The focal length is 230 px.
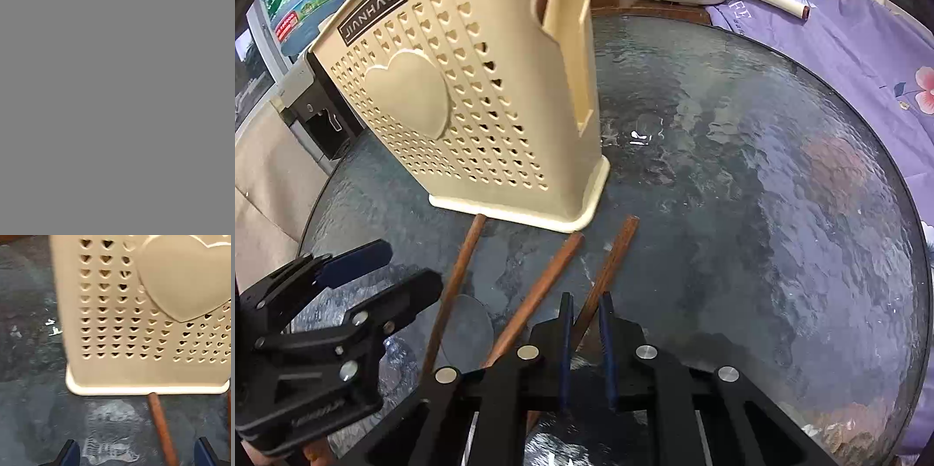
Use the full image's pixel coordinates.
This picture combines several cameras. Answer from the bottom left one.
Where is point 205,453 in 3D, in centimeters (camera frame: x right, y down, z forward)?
(4.1, 4.7, 9.2)

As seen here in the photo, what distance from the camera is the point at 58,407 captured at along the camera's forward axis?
157mm

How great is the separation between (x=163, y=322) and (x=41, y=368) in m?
0.109

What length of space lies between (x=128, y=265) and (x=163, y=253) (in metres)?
0.015

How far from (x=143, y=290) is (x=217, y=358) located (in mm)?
74

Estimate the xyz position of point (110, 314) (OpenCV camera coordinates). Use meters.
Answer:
(-0.003, -0.018, 0.115)

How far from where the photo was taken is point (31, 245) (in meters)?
0.388

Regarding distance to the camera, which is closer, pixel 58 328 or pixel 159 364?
pixel 159 364

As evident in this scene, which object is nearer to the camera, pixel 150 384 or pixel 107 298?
pixel 107 298

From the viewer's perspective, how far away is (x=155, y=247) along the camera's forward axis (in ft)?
0.286

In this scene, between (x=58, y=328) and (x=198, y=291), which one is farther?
(x=58, y=328)

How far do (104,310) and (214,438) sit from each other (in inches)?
4.59

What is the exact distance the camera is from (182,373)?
0.504 ft

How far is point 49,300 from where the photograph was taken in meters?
0.250

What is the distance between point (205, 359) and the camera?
0.469 feet

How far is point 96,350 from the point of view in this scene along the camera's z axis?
0.136 meters

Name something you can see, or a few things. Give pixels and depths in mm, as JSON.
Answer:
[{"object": "cream holder", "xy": [169, 288], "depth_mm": 103}]

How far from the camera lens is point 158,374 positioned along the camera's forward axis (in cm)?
15.4
